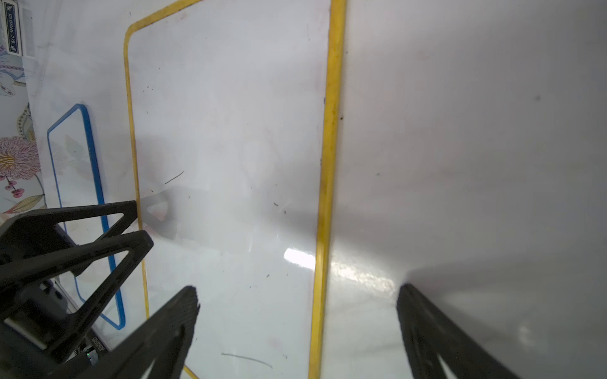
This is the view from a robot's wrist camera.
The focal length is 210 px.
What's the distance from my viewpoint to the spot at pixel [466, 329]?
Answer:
9.1 cm
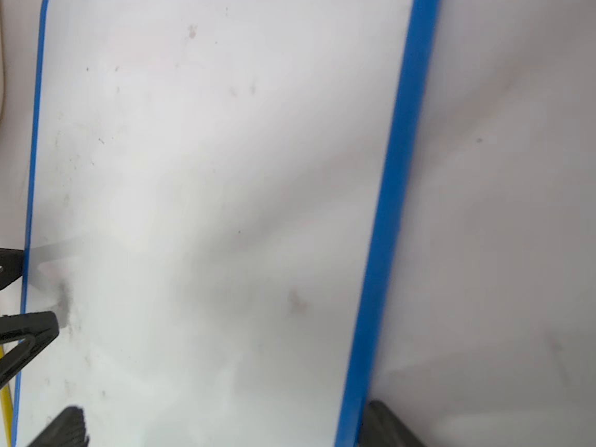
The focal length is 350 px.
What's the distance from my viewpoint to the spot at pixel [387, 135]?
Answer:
10.4 cm
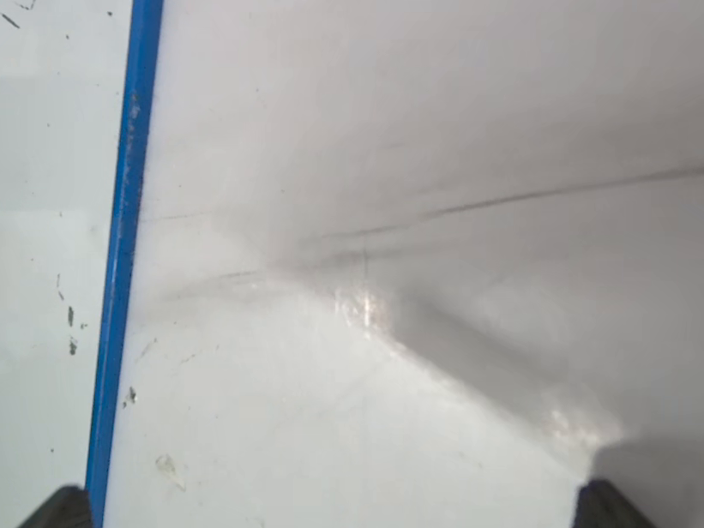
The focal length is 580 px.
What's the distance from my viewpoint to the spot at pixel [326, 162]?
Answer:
11.9 cm
